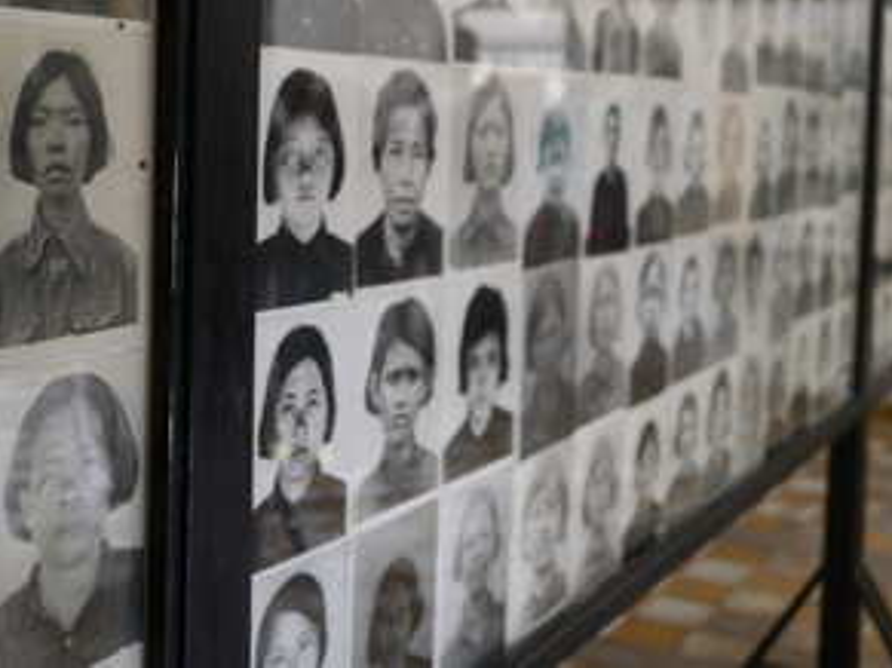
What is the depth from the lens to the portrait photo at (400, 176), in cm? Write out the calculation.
Edge pixels: (400, 70), (400, 282)
Physical span across the view ≈ 23.0 cm
Apparent span = 282 − 70 = 212 px
Focal length ≈ 1420 px
Distance = focal length × physical span ÷ apparent span = 1420 × 23.0 ÷ 212 = 154.1 cm
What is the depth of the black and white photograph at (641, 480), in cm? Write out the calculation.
Edge pixels: (653, 417), (636, 555)
Physical span across the view ≈ 22.2 cm
Apparent span = √((653 − 636)² + (555 − 417)²) = 139 px
Distance = focal length × physical span ÷ apparent span = 1420 × 22.2 ÷ 139 = 226.8 cm
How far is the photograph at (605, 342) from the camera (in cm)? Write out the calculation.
Edge pixels: (602, 264), (602, 415)
Physical span across the view ≈ 22.2 cm
Apparent span = 415 − 264 = 151 px
Distance = focal length × physical span ÷ apparent span = 1420 × 22.2 ÷ 151 = 208.8 cm
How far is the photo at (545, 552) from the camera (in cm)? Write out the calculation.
Edge pixels: (546, 449), (539, 625)
Physical span across the view ≈ 24.3 cm
Apparent span = √((546 − 539)² + (625 − 449)²) = 176 px
Distance = focal length × physical span ÷ apparent span = 1420 × 24.3 ÷ 176 = 196.1 cm
